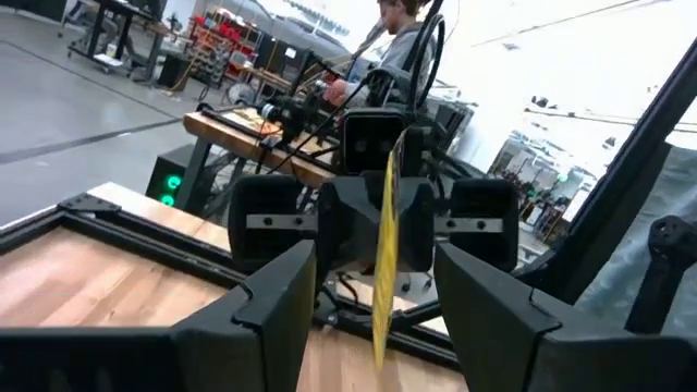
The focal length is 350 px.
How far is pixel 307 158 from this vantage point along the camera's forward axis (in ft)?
5.32

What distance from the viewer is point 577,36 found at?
14.870ft

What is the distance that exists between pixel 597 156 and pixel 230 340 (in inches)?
221.99

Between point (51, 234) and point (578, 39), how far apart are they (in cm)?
567.9

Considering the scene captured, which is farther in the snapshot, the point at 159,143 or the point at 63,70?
the point at 63,70

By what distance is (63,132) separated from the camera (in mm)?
2830

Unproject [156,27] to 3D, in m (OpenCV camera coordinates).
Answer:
(-2.736, -2.408, 4.907)

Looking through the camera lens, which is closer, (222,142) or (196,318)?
(196,318)

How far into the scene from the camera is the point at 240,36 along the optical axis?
16.334 ft

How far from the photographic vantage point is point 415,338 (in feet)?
2.04

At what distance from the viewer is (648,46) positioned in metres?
4.18

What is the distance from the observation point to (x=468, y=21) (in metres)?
5.01

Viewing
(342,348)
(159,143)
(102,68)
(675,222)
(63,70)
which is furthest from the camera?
(102,68)

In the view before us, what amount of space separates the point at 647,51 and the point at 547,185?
6.282ft

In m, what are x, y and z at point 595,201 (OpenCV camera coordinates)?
(0.373, 0.005, 0.533)

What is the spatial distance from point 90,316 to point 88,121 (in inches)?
144.90

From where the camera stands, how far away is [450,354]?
2.023 ft

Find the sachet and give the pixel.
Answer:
[383, 230]
